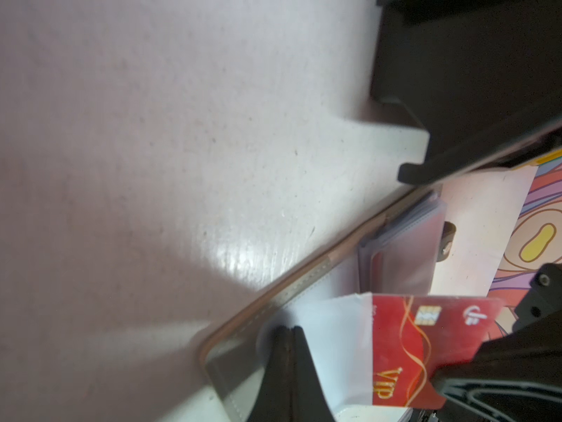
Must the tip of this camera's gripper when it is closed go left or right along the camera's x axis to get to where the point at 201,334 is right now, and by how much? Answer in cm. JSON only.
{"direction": "left", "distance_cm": 2.8}

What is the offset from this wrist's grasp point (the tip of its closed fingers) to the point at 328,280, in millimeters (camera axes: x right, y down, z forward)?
(20, -19, 15)

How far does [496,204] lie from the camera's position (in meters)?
0.314

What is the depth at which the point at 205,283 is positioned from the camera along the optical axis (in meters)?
0.071

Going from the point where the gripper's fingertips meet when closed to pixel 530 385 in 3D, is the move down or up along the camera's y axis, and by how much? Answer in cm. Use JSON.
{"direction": "down", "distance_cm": 2.7}

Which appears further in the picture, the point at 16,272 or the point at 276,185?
the point at 276,185

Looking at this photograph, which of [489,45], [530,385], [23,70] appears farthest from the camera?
[530,385]

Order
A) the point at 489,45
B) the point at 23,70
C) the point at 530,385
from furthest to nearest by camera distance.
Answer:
the point at 530,385 > the point at 489,45 > the point at 23,70

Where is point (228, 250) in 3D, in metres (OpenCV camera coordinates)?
(-0.016, 0.011, 0.072)

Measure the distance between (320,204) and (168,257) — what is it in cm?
5.5

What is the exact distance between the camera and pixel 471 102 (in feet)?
0.208

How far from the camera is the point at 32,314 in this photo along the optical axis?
48 millimetres

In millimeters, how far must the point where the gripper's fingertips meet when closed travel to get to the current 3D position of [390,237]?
69

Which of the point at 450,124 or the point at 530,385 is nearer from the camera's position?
the point at 450,124

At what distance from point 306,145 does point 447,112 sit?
42mm

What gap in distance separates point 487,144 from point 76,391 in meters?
0.117

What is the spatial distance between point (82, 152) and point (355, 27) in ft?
0.267

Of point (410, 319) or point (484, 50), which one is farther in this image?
point (410, 319)

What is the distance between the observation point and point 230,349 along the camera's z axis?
0.085 m

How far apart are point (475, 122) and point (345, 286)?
8.6 centimetres

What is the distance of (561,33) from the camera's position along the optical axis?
5.0cm

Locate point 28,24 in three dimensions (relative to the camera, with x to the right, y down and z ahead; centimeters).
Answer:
(-3.9, -2.7, 3.7)

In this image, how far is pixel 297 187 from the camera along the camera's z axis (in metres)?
0.081

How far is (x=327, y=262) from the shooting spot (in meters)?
0.106

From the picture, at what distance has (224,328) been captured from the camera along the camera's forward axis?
8.1 centimetres

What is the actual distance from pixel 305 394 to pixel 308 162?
0.064 meters

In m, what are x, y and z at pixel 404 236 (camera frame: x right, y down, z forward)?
(0.066, 0.013, 0.125)
